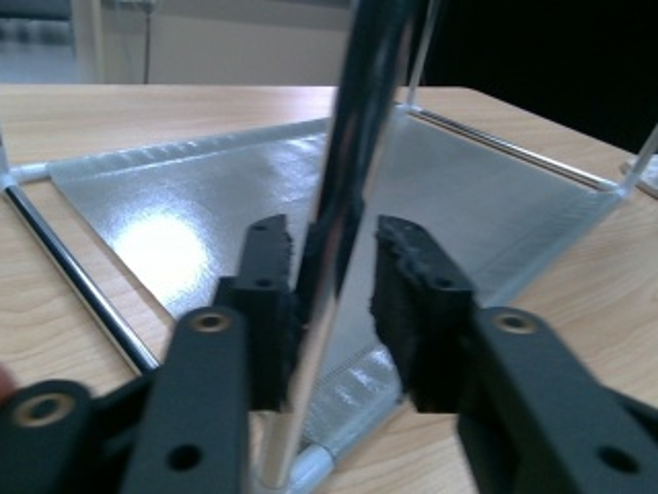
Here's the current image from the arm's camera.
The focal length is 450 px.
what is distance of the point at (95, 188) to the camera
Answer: 11.5 inches
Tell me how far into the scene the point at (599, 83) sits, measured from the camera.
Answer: 46.3 inches
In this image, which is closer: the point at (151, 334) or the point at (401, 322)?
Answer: the point at (401, 322)
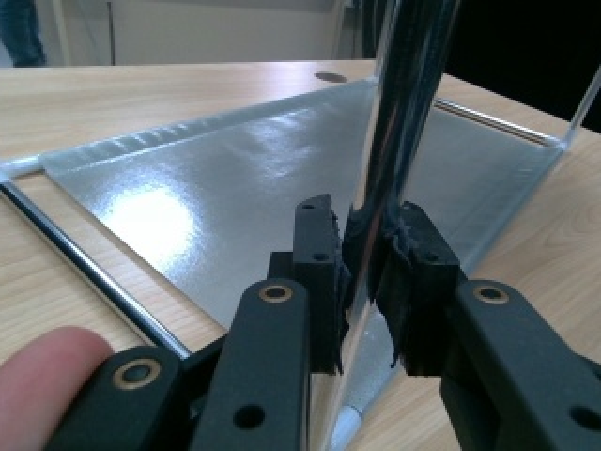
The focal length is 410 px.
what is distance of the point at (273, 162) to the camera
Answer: 13.5 inches
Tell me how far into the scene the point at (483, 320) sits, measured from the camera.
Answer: 2.6 inches
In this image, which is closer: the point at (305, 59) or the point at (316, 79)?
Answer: the point at (316, 79)
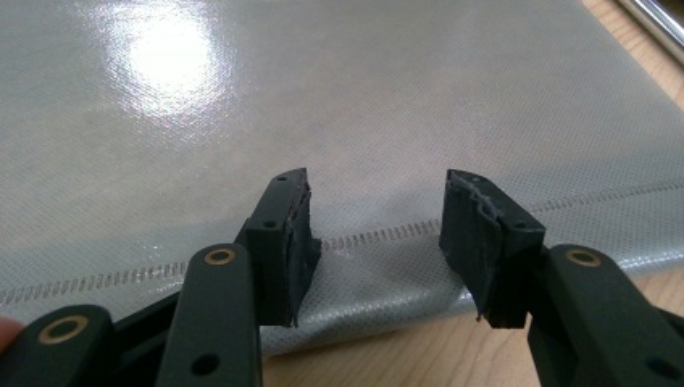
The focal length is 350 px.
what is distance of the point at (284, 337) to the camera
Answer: 3.4 inches
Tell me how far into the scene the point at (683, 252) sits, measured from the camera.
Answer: 3.9 inches
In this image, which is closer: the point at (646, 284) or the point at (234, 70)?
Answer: the point at (646, 284)
